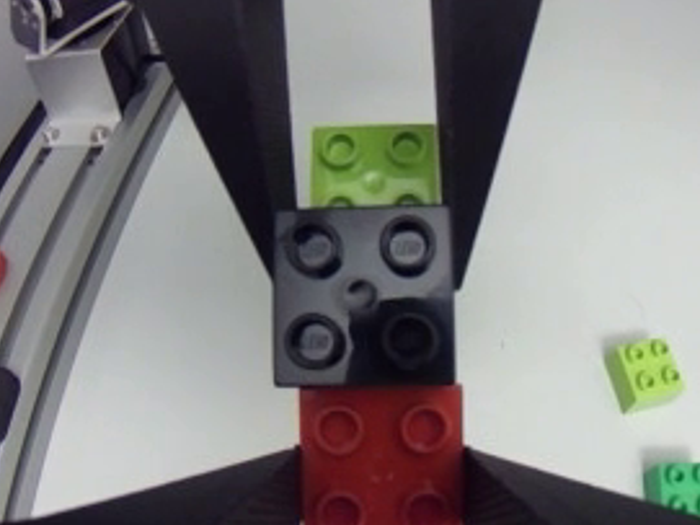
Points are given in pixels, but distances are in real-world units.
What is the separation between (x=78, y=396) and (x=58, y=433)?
23 mm

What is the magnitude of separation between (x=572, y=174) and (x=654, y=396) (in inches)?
6.69

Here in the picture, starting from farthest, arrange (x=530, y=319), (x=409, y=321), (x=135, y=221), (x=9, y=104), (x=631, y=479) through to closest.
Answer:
1. (x=9, y=104)
2. (x=135, y=221)
3. (x=530, y=319)
4. (x=631, y=479)
5. (x=409, y=321)

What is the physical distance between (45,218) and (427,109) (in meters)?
0.266

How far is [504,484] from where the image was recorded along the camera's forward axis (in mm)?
75

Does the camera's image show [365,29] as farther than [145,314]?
Yes

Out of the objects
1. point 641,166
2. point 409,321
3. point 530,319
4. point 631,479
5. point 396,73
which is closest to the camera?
point 409,321

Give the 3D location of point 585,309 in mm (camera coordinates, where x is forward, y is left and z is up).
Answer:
(312, -132, -25)

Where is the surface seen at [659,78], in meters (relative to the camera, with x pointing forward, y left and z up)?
(0.449, -0.268, 0.167)

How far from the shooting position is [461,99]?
0.331 feet

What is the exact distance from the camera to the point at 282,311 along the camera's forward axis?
0.101 m

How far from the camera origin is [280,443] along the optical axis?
0.270m

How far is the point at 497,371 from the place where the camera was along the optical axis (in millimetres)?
290

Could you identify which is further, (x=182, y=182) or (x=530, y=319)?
(x=182, y=182)

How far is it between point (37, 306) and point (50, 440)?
0.230ft

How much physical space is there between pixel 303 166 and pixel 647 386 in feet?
0.807

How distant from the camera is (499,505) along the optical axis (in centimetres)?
7.6

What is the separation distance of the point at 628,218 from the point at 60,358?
0.350 metres

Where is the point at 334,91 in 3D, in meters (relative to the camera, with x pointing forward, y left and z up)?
(0.426, 0.013, 0.127)

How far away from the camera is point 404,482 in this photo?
4.04 inches

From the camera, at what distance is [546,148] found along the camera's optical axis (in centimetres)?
38.9

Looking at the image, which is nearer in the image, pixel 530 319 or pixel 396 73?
pixel 530 319

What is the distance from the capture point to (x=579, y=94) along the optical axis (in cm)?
42.8
